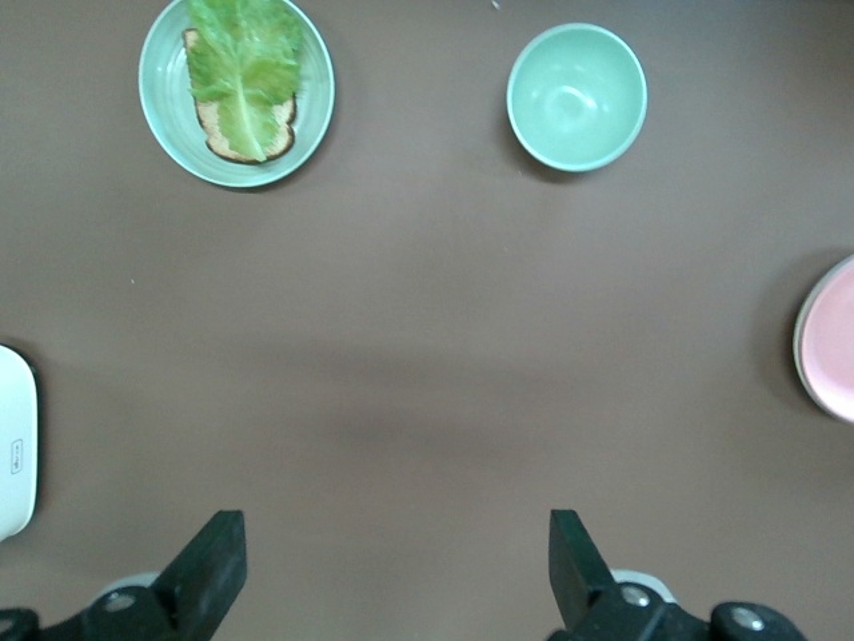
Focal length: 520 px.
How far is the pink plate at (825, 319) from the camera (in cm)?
57.1
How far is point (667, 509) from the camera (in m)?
0.61
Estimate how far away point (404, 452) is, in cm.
60.0
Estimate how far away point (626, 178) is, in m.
0.56
